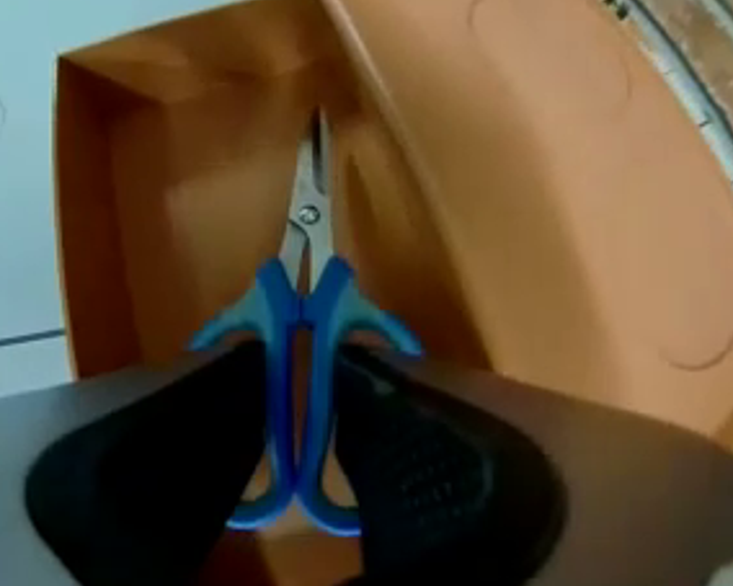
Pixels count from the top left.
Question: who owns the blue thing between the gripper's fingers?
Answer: i can't tell who owns it just from a photo.

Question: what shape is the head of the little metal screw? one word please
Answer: round

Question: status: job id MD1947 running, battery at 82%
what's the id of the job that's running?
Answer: the job id is MD1947.

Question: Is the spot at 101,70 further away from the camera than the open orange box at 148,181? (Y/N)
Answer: N.

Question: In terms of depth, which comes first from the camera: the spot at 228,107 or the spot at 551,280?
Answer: spot at 551,280

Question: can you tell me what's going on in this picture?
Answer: a gripper with dark fingertips is at the handles of a pair of blue-handled scissors, over an open orange-brown box.

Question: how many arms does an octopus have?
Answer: eight arms

